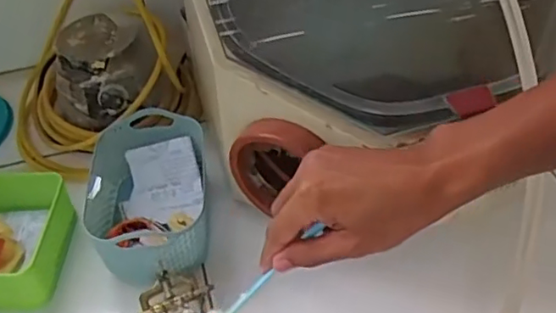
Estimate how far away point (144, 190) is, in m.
0.585
